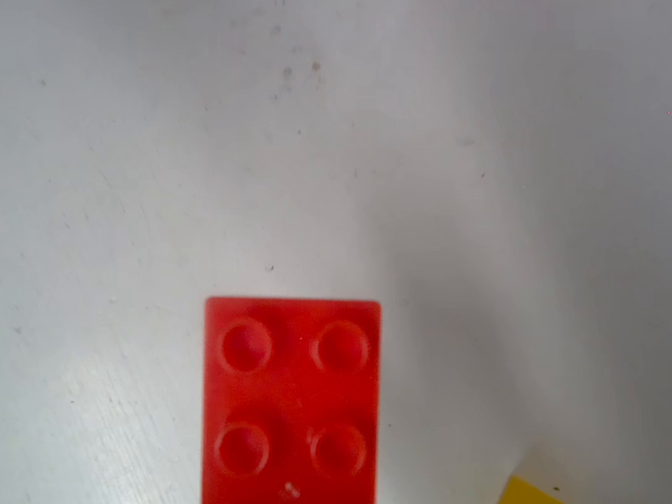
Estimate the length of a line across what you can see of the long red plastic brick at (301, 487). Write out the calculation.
True span: about 3.0 cm
Endpoints: (202, 485), (374, 489)
Span in the image = sqrt((374 - 202)^2 + (489 - 485)^2) = 172 px
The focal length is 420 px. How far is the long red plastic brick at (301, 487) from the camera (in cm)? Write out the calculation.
Depth = focal length * true span / span in the image = 420 * 3.0 / 172 = 7.3 cm
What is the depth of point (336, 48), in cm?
20.5
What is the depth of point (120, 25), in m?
0.21
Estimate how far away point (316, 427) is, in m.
0.07
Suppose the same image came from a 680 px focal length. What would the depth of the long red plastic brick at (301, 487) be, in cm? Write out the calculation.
Depth = focal length * true span / span in the image = 680 * 3.0 / 172 = 11.9 cm
